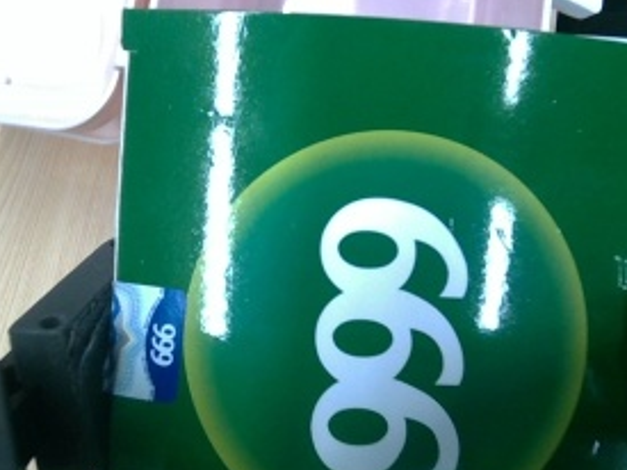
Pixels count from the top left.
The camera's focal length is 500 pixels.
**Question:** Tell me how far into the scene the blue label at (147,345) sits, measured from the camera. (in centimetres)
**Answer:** roughly 7.2 centimetres

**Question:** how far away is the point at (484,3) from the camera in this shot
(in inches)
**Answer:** roughly 12.2 inches

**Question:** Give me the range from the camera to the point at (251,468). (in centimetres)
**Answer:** roughly 7.2 centimetres

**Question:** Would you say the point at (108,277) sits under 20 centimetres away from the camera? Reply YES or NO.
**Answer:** YES

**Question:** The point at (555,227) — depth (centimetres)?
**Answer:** roughly 7.1 centimetres

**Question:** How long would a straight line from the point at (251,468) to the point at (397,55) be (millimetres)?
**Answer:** roughly 63 millimetres

